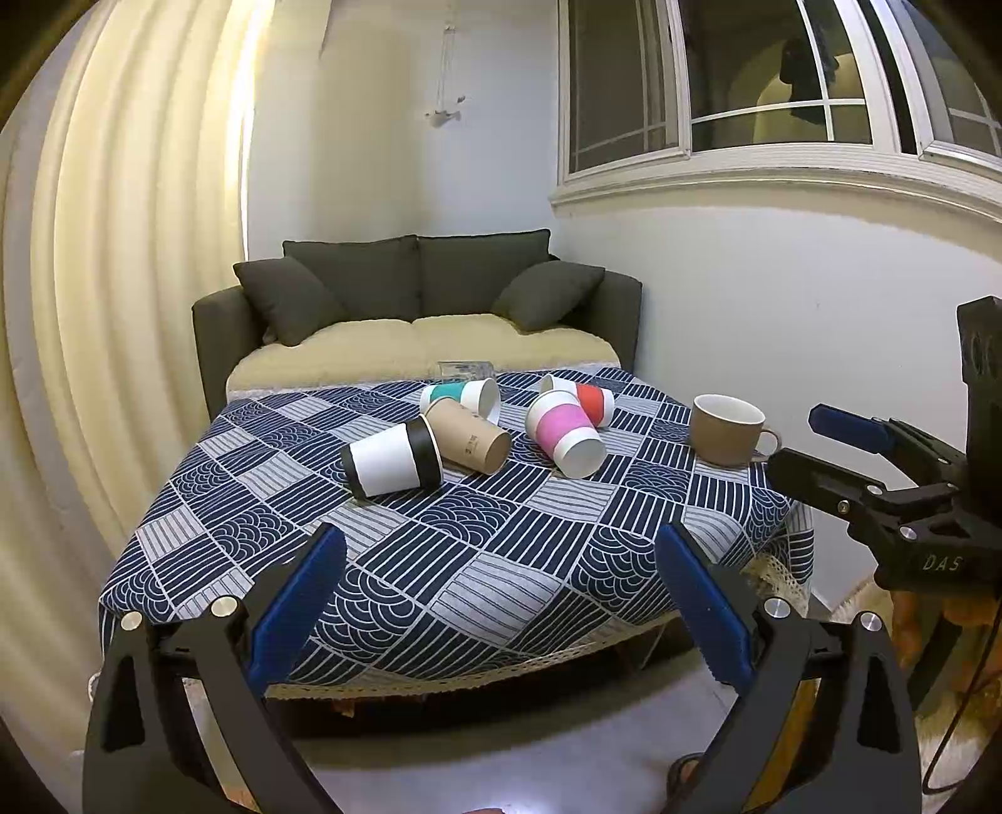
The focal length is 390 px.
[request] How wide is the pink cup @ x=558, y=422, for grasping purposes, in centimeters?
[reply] Around 6.0 centimeters
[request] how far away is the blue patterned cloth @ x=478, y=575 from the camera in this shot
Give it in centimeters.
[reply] Around 28.2 centimeters
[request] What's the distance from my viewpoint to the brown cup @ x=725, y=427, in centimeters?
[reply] Around 40.4 centimeters
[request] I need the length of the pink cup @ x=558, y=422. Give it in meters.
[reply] Around 0.109 meters
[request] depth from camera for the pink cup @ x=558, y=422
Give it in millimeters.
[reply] Around 417 millimeters
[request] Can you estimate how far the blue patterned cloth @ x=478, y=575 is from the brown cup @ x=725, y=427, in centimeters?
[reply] Around 32.6 centimeters
